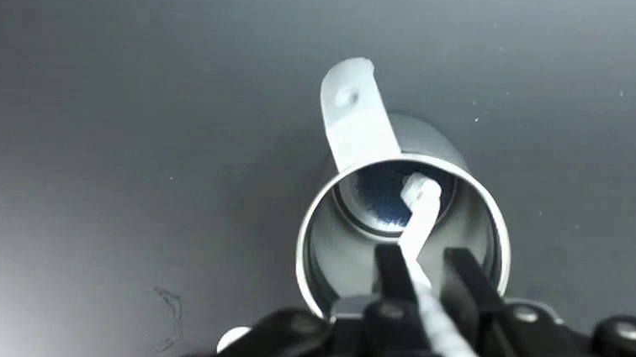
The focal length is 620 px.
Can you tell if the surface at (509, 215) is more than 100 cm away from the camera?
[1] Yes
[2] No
[2] No
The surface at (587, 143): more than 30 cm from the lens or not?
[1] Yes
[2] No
[1] Yes
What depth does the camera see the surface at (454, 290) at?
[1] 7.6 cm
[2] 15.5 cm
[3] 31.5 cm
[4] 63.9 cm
[2] 15.5 cm
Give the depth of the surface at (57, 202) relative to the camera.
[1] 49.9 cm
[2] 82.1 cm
[1] 49.9 cm
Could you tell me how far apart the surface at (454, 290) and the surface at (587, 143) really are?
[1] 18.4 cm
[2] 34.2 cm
[2] 34.2 cm
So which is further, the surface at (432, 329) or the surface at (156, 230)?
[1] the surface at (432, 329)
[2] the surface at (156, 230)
[2] the surface at (156, 230)
